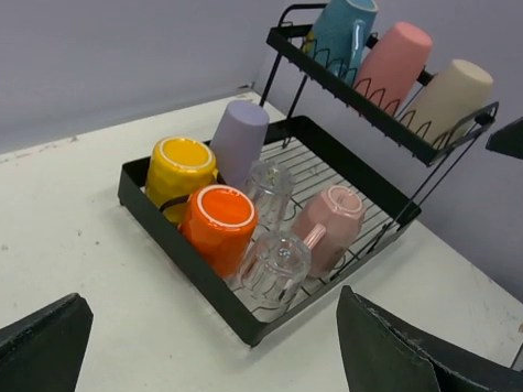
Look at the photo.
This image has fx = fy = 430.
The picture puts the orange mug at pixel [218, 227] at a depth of 0.480 m.
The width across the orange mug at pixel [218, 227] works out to 0.080 m.
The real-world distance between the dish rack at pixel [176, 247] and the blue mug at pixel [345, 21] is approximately 0.355 m.
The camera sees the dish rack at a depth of 0.526 m.
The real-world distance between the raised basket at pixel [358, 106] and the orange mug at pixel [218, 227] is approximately 0.212 m.
